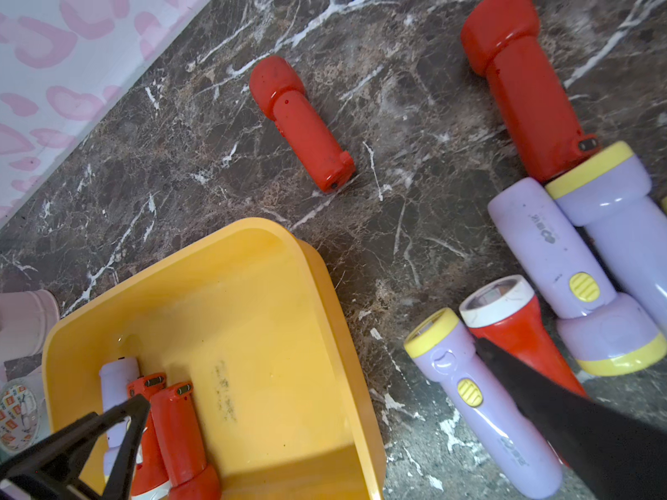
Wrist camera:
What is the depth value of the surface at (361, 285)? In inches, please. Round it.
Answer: 10
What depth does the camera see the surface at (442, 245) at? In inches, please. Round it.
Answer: 9
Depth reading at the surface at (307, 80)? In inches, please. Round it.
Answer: 11
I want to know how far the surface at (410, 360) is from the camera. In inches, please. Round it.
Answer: 9
